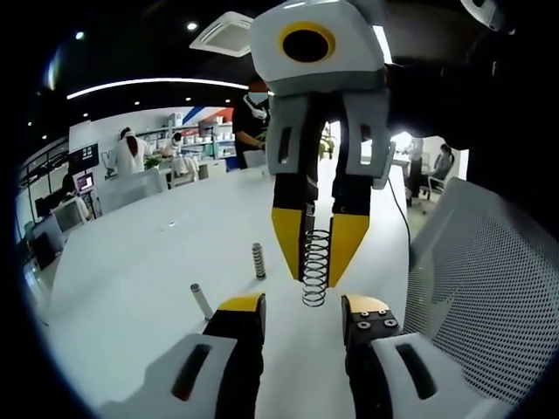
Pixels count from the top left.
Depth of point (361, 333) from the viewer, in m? ~0.066 m
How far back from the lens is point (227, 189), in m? ~0.834 m
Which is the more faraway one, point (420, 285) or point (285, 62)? point (420, 285)
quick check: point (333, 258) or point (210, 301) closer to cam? point (333, 258)
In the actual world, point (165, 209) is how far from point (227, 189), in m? ~0.321 m
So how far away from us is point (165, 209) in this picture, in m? ~0.592 m
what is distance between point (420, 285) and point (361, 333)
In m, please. ~0.228 m
